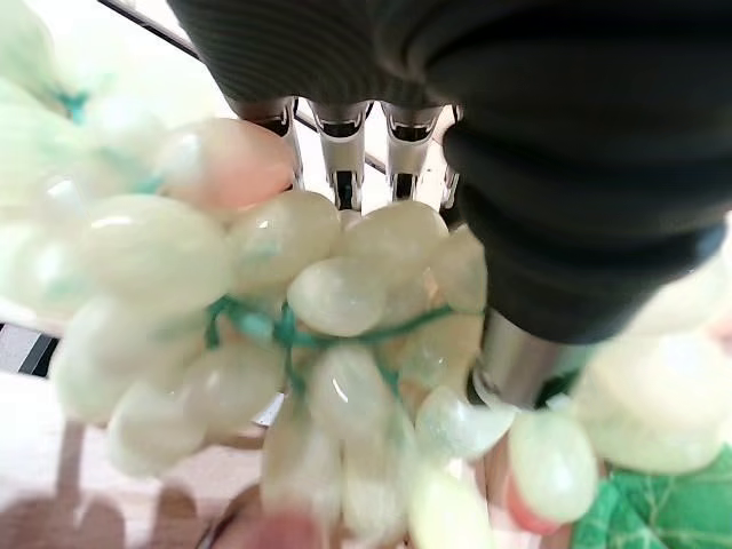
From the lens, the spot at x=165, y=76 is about fifteen centimetres away.
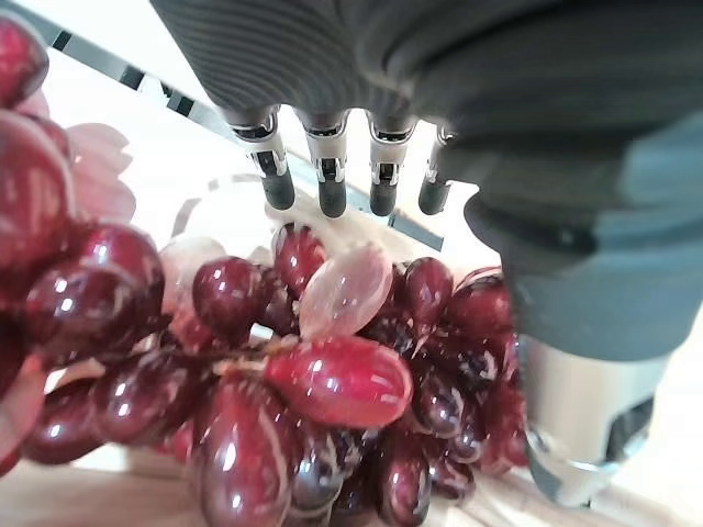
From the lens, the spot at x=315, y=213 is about seventeen centimetres away.
